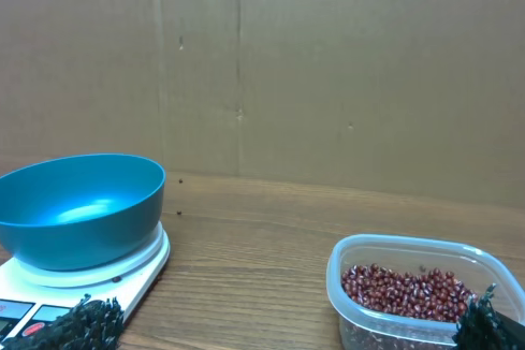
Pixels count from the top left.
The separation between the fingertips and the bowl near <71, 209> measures 0.410 meters.
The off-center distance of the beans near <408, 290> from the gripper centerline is 0.107 meters right.
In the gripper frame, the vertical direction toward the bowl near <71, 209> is down.
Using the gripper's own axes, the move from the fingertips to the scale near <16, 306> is 0.246 meters left, 0.149 meters down and 0.162 meters forward.
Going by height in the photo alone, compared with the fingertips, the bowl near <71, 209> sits higher.
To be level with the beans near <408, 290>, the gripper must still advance 0.186 meters.
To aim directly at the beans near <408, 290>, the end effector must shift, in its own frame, down.
